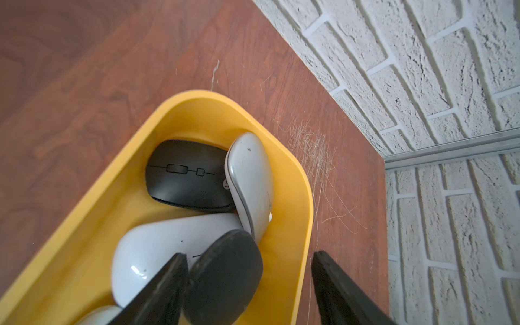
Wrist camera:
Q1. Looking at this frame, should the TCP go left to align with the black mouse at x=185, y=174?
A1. yes

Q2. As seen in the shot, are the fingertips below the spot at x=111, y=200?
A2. yes

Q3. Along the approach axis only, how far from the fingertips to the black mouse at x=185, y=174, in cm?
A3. 7.1 centimetres

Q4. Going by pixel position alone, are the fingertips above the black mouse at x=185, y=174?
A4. no

